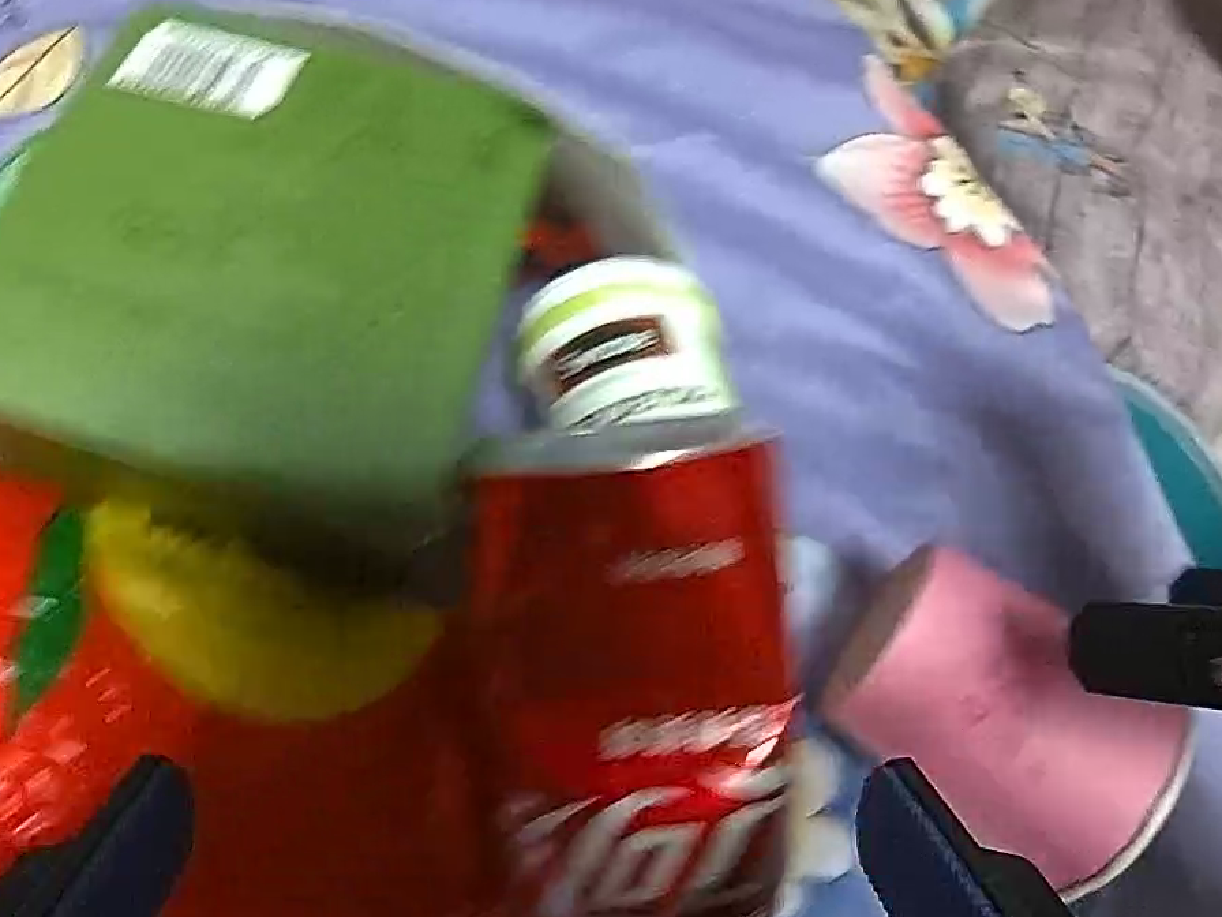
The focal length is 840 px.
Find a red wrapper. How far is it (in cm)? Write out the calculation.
Location: (623, 591)
Opposite edges: (482, 712), (792, 681)
Span in the image = sqrt((792 - 482)^2 + (712 - 681)^2) = 312 px
True span ≈ 5.2 cm
Depth = focal length * true span / span in the image = 840 * 5.2 / 312 = 14.0 cm
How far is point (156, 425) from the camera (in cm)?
12.5
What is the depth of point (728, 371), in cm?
26.2
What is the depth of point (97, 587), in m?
0.128
